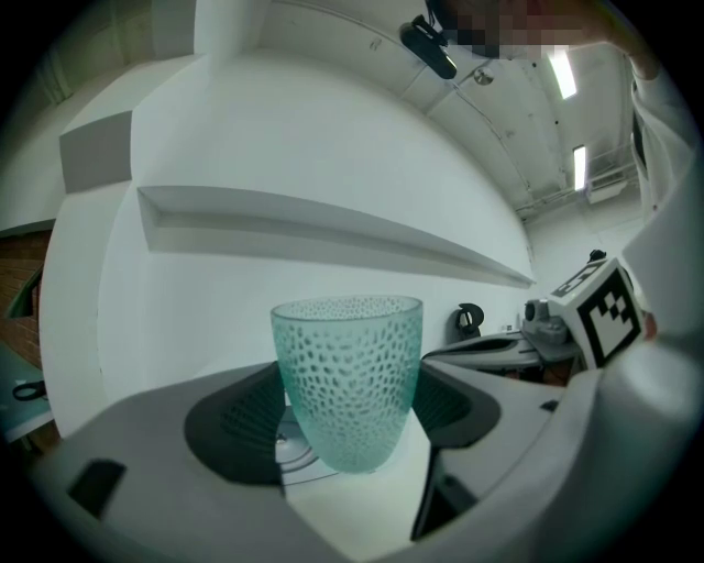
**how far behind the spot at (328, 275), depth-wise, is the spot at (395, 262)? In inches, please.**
approx. 6.6 inches

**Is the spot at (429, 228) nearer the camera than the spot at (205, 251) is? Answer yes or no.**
no

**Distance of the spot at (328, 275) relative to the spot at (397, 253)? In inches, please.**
approx. 15.2 inches

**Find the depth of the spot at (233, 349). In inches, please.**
approx. 16.6 inches

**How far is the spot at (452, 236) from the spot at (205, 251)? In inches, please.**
approx. 43.0 inches

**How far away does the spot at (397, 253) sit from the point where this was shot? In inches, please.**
approx. 31.5 inches

